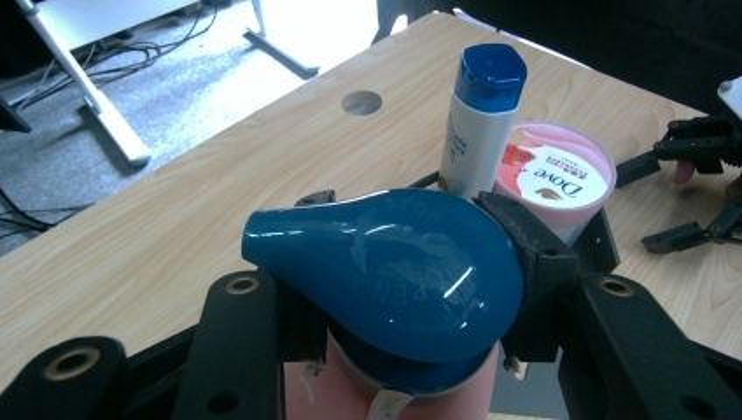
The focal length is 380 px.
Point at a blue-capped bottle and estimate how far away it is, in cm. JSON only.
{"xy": [490, 79], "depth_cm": 20.6}
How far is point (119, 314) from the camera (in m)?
0.31
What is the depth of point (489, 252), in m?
0.07
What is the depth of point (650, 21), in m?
1.04
